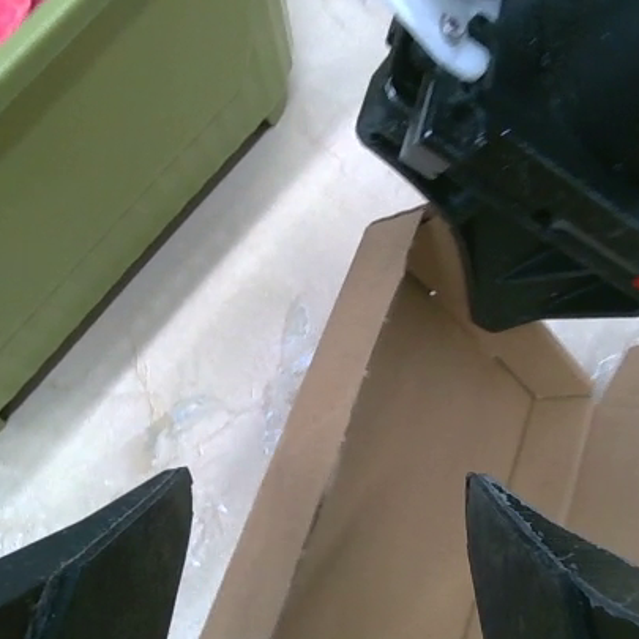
Q: To set a sponge in the opposite half of the image from the part of the green tub located at [0, 220], should the robot put it in the right or left half?
A) right B) left
A: A
Q: For someone behind the camera facing the same way, is the green tub located at [0, 220] on their right-hand side?
A) no B) yes
A: A
